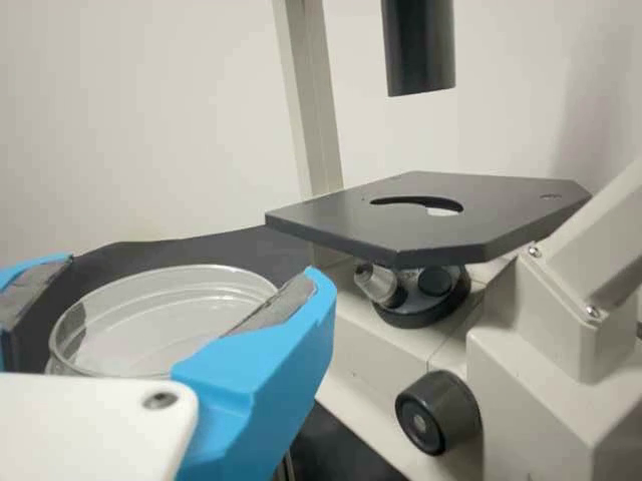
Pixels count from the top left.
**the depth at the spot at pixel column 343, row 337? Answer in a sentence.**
From where the picture was taken, the spot at pixel column 343, row 337 is about 378 mm away.

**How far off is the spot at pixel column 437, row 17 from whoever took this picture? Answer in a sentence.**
Seen from the camera, the spot at pixel column 437, row 17 lies at a depth of 278 mm.

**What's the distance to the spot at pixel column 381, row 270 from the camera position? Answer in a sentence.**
The distance from the camera to the spot at pixel column 381, row 270 is 313 mm.

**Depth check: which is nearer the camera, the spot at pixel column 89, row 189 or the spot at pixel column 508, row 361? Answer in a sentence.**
Depth-wise, of the spot at pixel column 89, row 189 and the spot at pixel column 508, row 361, the nearer is the spot at pixel column 508, row 361.

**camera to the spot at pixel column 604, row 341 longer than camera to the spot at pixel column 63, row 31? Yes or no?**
No.

